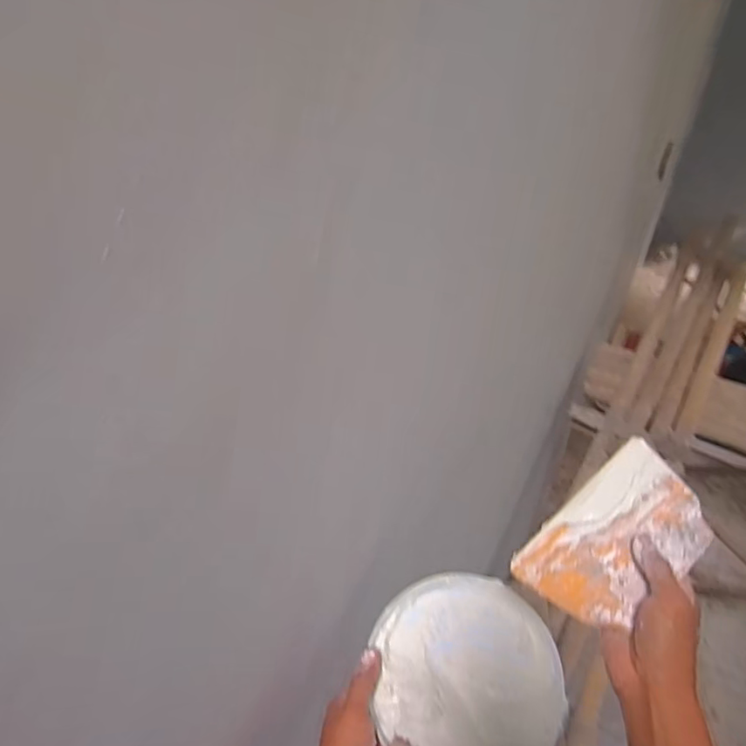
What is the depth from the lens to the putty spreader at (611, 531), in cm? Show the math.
Opposite edges: (557, 608), (684, 481)
Physical size across the view ≈ 15.0 cm
Size in the image = √((684 - 557)² + (608 - 481)²) = 180 px
Focal length ≈ 570 px
Distance = focal length × physical size / size in the image = 570 × 15.0 / 180 = 47.5 cm
